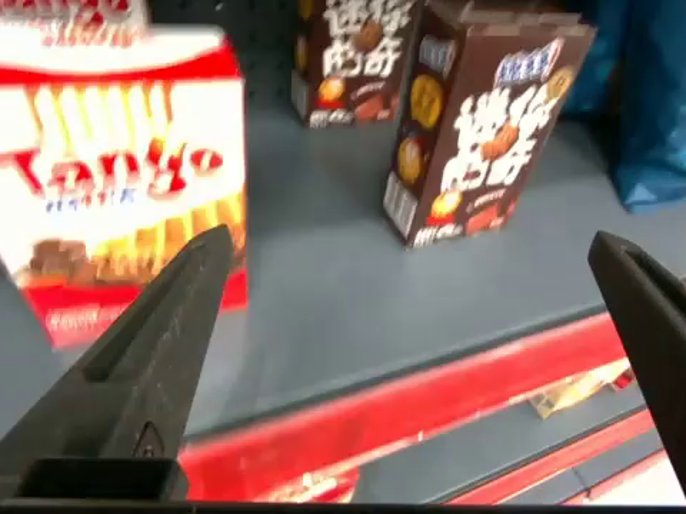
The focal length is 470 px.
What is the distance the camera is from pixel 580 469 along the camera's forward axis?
0.892 m

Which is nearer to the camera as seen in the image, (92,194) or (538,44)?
(92,194)

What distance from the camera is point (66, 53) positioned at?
0.191m

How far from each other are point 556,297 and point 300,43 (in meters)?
0.323

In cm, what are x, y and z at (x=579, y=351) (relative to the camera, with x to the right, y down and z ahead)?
(16.3, 6.6, 31.0)

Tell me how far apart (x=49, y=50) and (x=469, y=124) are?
0.205 meters

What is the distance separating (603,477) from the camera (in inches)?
35.31

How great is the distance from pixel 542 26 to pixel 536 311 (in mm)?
174

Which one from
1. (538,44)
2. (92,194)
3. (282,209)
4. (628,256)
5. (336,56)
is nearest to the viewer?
(628,256)

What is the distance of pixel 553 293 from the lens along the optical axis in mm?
318

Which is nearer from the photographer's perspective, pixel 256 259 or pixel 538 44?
pixel 538 44

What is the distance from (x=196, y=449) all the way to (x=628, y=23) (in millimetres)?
496

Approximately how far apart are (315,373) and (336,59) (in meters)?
0.317

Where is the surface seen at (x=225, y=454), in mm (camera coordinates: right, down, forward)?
(-56, 94, 228)

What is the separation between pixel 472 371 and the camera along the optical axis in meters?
0.275

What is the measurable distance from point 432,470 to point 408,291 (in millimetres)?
457

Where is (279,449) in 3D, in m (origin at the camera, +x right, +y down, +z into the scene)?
(-0.032, 0.097, 0.240)

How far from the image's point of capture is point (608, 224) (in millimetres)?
381

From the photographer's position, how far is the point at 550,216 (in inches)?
15.00

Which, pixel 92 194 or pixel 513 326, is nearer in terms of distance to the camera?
pixel 92 194

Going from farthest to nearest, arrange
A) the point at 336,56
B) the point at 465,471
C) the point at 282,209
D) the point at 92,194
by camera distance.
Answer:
the point at 465,471 → the point at 336,56 → the point at 282,209 → the point at 92,194

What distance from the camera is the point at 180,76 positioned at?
0.624 feet

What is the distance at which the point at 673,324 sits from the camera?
0.084 m
